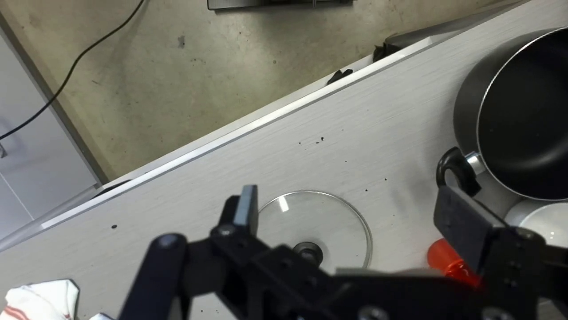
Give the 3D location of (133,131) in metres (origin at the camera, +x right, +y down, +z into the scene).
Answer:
(-0.745, -0.148, 1.608)

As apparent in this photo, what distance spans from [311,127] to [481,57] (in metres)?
0.301

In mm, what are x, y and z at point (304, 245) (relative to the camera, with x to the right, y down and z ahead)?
(38, 155, 604)

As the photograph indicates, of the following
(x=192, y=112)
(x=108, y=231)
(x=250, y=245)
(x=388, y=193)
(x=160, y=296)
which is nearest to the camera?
(x=160, y=296)

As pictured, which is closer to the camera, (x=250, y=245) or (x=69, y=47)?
(x=250, y=245)

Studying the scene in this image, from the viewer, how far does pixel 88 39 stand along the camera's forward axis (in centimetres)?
149.2

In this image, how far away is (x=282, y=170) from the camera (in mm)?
610

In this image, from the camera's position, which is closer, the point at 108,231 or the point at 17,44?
the point at 108,231

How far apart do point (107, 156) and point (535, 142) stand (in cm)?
172.2

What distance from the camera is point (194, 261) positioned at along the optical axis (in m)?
0.106

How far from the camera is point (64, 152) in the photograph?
1.479 meters

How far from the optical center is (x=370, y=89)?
0.562 meters

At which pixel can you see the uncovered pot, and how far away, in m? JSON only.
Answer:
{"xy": [523, 120], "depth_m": 0.554}

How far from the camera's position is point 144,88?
154.3cm

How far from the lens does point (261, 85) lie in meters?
1.511

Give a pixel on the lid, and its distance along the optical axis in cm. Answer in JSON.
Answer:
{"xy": [320, 228], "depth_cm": 63.4}

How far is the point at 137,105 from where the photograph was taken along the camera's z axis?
61.74 inches

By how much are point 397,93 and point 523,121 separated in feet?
0.717

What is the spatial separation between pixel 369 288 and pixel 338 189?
1.735ft
